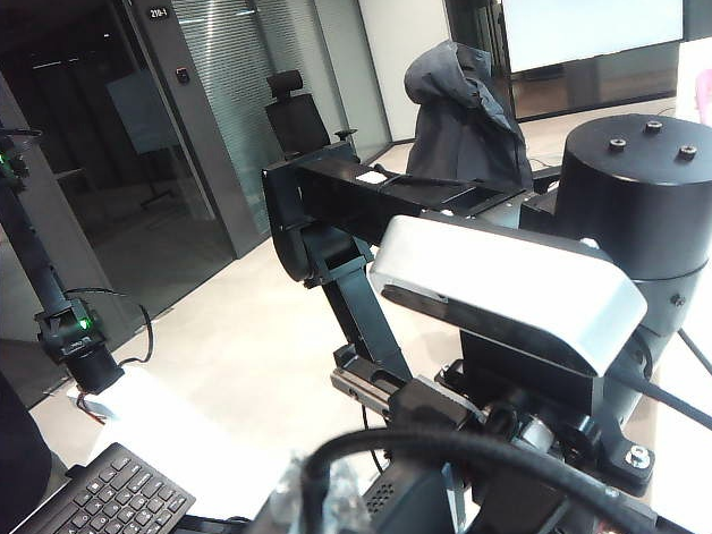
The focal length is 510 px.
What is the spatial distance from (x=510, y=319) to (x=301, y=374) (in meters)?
2.325

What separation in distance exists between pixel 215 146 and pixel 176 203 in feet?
1.644

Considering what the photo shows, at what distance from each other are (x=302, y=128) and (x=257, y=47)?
0.773m

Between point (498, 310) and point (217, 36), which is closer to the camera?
point (498, 310)

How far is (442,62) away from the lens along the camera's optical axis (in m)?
1.458

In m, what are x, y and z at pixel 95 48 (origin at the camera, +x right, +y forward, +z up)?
(-1.659, 3.333, 1.396)

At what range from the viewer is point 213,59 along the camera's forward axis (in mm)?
3752

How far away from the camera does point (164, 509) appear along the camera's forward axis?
2.346ft

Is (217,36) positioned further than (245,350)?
Yes

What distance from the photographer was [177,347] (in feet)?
9.798

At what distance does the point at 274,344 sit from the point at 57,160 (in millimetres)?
1821

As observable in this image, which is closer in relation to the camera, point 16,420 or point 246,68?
point 16,420

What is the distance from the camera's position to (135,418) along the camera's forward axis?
814 millimetres

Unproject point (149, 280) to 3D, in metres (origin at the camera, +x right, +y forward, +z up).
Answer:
(-1.421, 3.580, -0.094)

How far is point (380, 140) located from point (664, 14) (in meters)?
2.736

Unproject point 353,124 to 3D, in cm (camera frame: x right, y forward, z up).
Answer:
(-2.7, 506.2, 140.2)

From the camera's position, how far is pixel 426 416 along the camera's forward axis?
18.8 cm

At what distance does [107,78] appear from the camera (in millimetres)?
3393

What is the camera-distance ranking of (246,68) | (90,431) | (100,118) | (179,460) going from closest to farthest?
(179,460), (90,431), (100,118), (246,68)

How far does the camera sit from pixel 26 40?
3.076m

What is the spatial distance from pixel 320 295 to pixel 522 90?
278.2 centimetres

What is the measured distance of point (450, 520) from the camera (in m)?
0.161

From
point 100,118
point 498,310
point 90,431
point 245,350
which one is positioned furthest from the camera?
point 100,118
